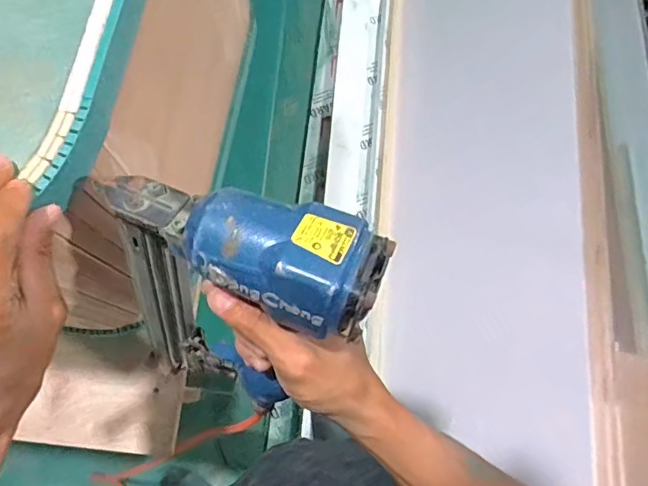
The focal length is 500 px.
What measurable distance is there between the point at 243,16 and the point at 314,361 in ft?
1.74

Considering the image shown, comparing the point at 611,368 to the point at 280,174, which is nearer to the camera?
the point at 611,368

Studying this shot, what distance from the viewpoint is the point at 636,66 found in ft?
3.71

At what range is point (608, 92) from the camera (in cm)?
115.7

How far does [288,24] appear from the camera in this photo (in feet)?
5.45

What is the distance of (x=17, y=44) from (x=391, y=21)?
5.091 ft

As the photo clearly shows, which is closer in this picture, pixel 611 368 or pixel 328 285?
pixel 328 285

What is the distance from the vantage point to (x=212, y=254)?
0.26 m

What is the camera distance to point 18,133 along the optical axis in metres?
0.29

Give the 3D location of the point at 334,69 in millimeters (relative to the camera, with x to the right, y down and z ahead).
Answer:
(34, -556, 1603)

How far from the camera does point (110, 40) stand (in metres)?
0.31

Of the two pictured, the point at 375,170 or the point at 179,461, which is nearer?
the point at 179,461

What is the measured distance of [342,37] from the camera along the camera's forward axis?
163.6 cm

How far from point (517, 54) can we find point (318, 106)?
1.901 ft

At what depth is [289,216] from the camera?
262 millimetres

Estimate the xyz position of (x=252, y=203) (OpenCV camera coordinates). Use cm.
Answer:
(-3.8, -2.1, 26.5)

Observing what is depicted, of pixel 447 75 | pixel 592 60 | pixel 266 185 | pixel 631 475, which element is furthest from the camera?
pixel 447 75

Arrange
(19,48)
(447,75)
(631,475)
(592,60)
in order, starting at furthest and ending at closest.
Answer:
(447,75) > (592,60) > (631,475) > (19,48)

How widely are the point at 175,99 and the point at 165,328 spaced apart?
8.53 inches

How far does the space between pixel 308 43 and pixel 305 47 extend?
0.02 m

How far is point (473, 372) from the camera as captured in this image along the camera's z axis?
1.40 meters

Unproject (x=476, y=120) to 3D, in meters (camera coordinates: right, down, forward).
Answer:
(0.440, -0.355, 1.463)

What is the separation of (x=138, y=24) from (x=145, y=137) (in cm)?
9.1
